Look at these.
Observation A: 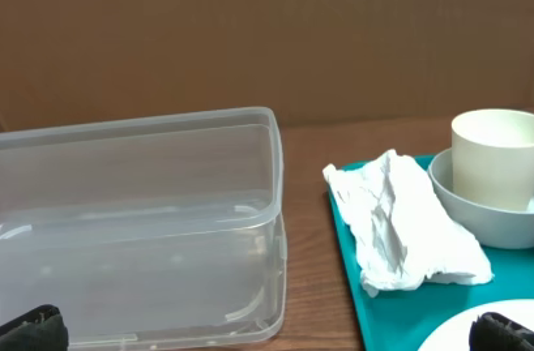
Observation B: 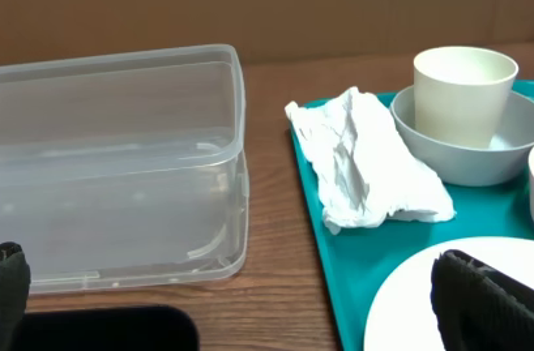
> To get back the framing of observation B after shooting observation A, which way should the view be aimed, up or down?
Down.
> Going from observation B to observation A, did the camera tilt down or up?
Up.
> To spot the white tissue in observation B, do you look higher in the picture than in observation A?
Yes.
